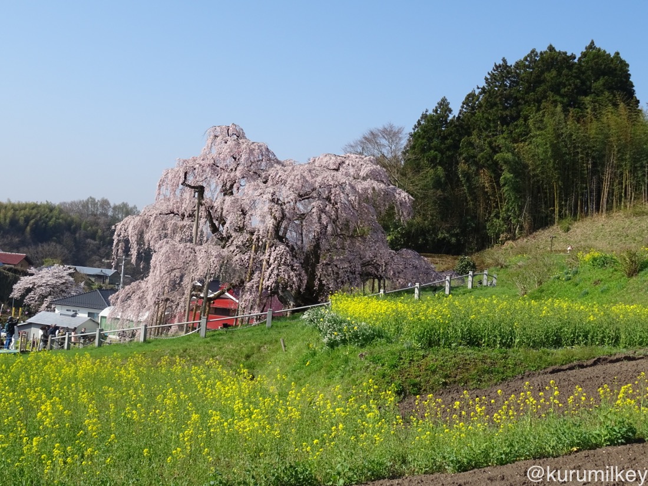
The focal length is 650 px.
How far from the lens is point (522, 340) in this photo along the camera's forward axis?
36.2ft

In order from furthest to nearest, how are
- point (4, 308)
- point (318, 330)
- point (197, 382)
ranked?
1. point (4, 308)
2. point (318, 330)
3. point (197, 382)

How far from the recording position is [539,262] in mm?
20812

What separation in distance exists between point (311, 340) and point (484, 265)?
16.9 meters

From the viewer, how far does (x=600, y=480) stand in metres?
4.81

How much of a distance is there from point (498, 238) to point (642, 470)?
1307 inches

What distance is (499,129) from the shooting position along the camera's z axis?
3888 centimetres

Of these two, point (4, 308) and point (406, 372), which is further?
point (4, 308)

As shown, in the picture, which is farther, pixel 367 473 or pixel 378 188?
pixel 378 188

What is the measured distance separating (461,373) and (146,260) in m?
67.1

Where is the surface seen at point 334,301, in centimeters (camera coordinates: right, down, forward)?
(27, 150, 1672)

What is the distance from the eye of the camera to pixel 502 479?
200 inches

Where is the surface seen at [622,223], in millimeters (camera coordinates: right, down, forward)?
(14384, -937, 31234)

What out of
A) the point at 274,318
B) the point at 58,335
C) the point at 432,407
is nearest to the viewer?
the point at 432,407

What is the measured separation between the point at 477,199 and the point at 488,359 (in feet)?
97.2

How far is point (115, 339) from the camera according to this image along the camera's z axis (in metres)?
24.2

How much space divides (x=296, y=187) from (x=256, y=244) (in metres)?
2.19

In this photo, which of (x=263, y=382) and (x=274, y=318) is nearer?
(x=263, y=382)

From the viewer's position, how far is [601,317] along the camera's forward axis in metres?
11.6

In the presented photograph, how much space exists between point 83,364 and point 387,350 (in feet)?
22.1

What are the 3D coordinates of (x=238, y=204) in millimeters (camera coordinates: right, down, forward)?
(-2718, -1214, 20547)

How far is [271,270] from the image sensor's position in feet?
65.9

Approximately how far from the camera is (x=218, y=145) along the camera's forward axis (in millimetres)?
22234
